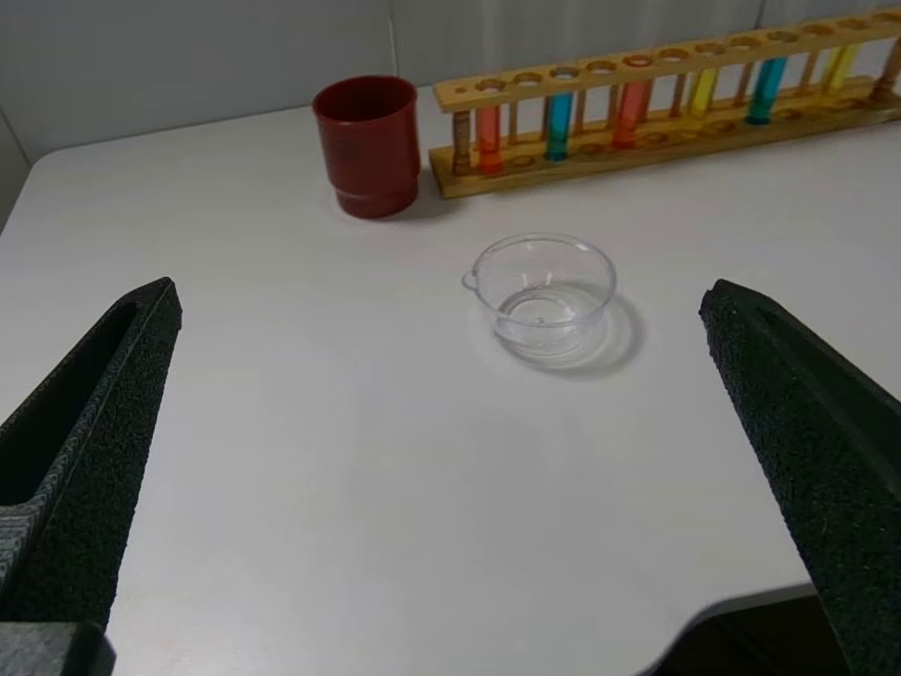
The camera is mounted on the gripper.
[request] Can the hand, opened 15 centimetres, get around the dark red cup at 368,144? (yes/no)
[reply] Yes.
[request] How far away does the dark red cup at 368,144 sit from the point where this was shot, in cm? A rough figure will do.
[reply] Roughly 51 centimetres.
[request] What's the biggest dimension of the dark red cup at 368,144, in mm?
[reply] Roughly 116 millimetres.
